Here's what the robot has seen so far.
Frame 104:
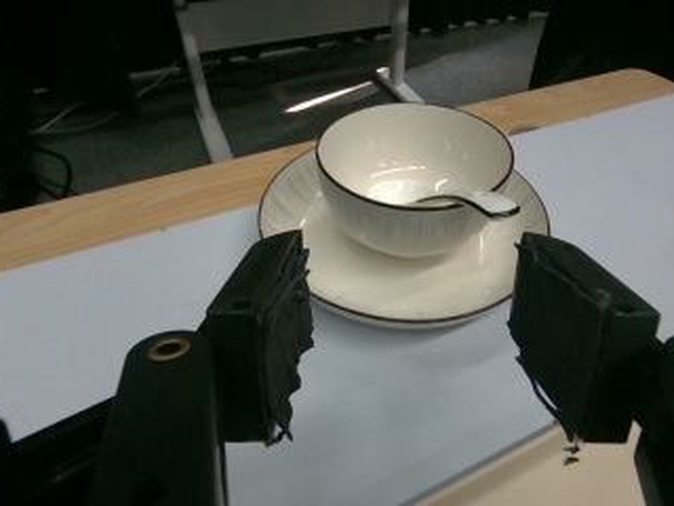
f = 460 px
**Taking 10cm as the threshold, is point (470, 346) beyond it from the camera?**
Yes

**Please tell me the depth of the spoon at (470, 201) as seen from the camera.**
20.5cm

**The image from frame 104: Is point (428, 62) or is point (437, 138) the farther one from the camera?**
Point (428, 62)

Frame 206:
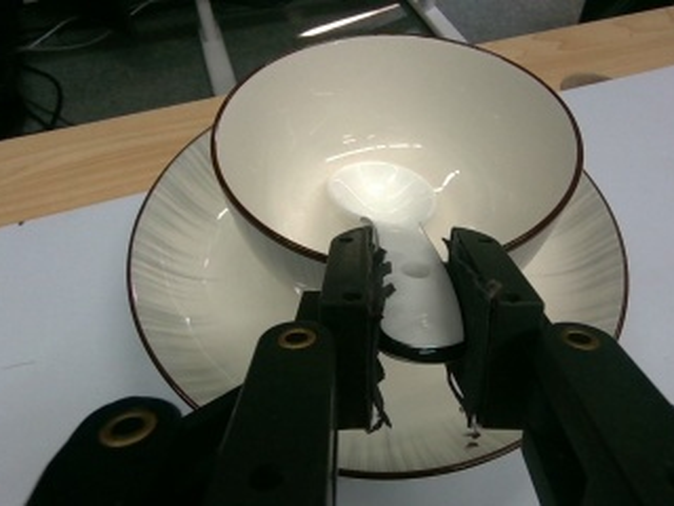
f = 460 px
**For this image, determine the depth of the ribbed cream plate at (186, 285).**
17.4cm

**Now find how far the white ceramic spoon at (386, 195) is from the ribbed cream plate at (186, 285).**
8.3cm

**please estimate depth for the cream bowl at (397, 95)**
18.2cm

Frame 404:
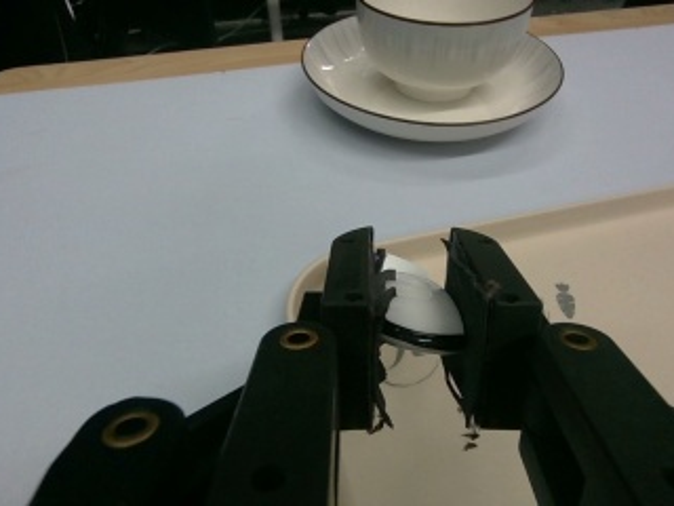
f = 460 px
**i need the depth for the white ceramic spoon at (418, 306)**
9.3cm

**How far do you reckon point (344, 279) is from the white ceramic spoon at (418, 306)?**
1.9cm

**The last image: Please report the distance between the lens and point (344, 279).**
8.4cm

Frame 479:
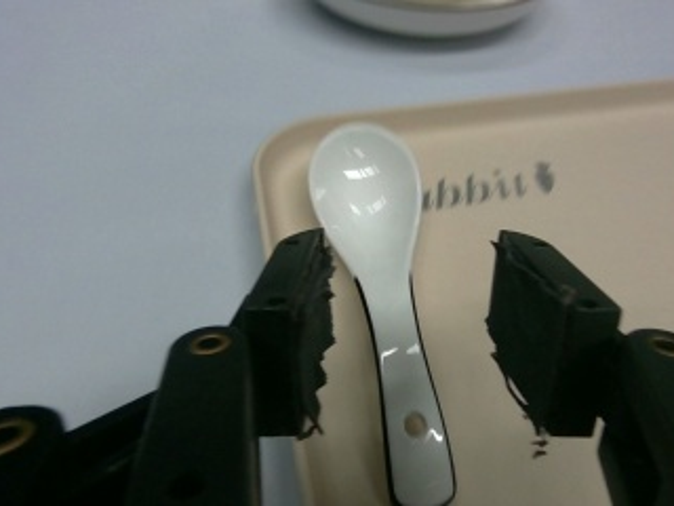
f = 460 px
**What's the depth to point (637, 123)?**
22.4cm

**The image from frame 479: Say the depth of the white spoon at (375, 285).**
16.1cm

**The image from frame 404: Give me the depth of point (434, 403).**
17.4cm

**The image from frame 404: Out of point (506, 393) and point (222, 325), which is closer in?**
Point (506, 393)

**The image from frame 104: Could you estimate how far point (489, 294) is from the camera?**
25.9cm

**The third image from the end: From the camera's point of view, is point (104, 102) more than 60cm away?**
Yes

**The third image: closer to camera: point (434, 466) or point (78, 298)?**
Point (434, 466)

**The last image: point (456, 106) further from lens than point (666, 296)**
Yes

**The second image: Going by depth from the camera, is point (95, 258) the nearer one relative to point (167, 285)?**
No

